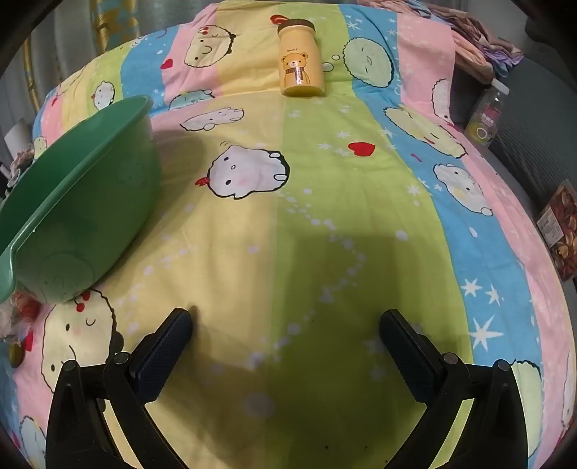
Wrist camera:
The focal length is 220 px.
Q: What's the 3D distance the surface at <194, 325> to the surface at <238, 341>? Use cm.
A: approximately 2.5 centimeters
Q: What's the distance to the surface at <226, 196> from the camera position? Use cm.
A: approximately 15.0 centimeters
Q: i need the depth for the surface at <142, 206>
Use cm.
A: approximately 12.5 centimeters
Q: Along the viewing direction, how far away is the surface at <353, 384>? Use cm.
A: approximately 8.4 centimeters
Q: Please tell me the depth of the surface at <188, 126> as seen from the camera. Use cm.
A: approximately 23.0 centimeters
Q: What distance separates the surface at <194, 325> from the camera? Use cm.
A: approximately 10.0 centimeters
